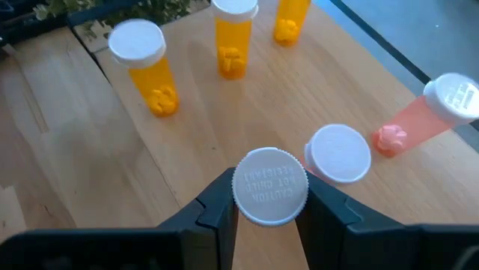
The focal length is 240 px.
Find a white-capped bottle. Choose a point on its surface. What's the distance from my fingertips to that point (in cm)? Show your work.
Where the fingertips would meet: at (268, 176), depth ≈ 10.9 cm
White-capped bottle: at (270, 186), depth ≈ 8.3 cm
Forward = object depth - fingertip depth = 8.3 - 10.9 = -2.6 cm
Right of the fingertips ≈ -0.2 cm
Down from the fingertips ≈ -0.1 cm
Total distance = √(forward² + right² + down²) = √((-2.6)² + (-0.2)² + (-0.1)²) = 2.6 cm
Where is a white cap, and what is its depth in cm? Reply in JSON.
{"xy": [270, 162], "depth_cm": 8.5}
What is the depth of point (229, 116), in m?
0.17
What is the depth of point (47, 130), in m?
0.32
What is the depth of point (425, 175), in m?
0.17
